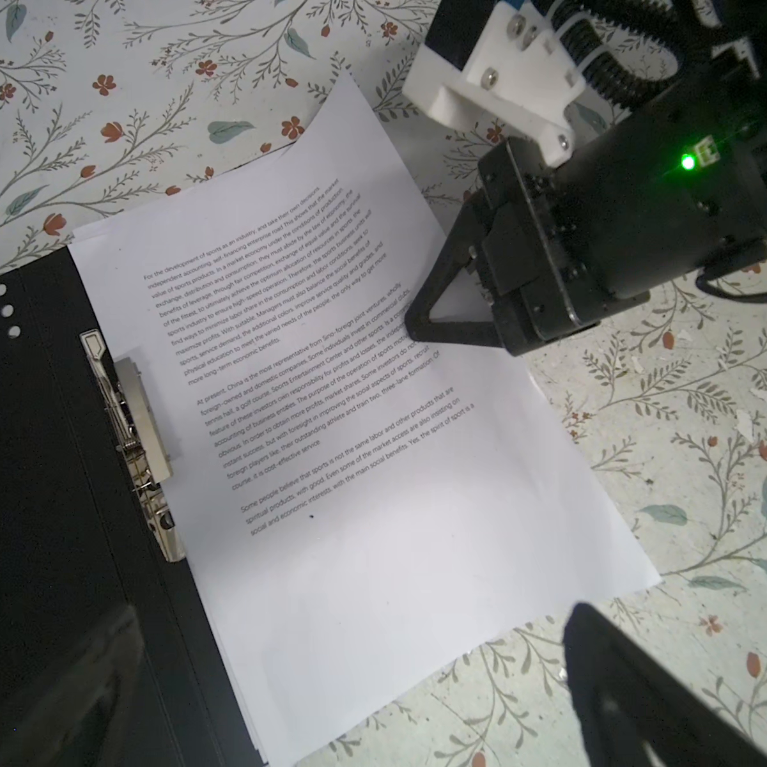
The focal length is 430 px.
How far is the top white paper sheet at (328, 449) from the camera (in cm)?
24.7
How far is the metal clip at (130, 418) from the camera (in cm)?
23.6
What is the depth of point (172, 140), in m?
0.302
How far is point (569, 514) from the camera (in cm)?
24.2
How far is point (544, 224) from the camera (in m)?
0.146
